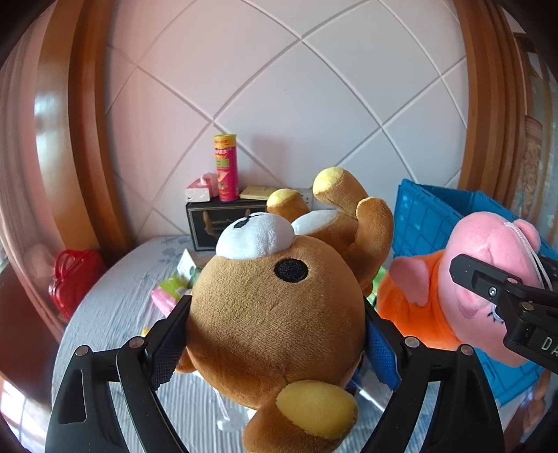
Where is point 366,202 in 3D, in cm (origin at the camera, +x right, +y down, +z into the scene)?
(5.6, -2.1, 12.3)

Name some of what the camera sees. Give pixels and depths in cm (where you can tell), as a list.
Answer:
- brown plush bear (279, 307): 8.4 cm
- pig (474, 241)
- red bag (73, 275)

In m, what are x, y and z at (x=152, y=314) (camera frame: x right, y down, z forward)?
(-0.329, 0.205, 0.483)

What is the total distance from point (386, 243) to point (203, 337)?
0.11m

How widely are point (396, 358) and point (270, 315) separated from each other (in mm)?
53

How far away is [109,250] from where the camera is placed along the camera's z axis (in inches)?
28.82

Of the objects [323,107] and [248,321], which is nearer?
[248,321]

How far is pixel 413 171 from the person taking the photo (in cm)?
71.7

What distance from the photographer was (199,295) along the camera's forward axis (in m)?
0.09

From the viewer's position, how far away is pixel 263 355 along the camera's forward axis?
2.98 inches

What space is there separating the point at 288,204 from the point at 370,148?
2.214 ft

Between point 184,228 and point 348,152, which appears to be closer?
point 348,152

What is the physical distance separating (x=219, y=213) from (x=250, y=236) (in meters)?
0.59

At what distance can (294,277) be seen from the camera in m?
0.09

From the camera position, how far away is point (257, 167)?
0.72 metres

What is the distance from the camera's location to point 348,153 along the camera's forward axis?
69.1cm

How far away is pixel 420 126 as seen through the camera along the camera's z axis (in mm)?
618
